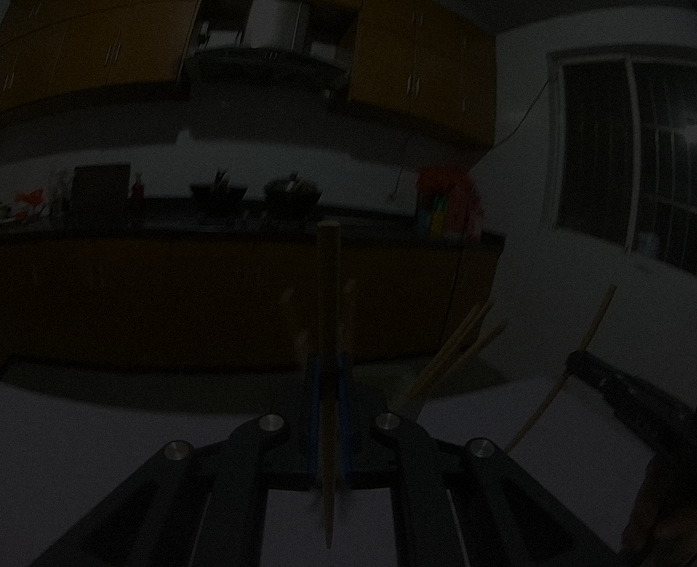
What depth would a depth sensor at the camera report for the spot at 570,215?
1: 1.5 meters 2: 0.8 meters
1
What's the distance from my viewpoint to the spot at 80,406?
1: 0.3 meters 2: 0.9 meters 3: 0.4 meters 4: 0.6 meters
1
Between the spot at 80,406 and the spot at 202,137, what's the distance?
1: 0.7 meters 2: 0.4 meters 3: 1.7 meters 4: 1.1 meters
3
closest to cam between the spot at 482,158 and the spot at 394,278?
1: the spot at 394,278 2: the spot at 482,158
1
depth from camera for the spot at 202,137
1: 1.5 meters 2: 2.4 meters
1
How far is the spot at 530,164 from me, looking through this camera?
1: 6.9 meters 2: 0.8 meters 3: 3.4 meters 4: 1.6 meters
4
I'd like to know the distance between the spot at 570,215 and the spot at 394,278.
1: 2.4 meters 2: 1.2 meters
2
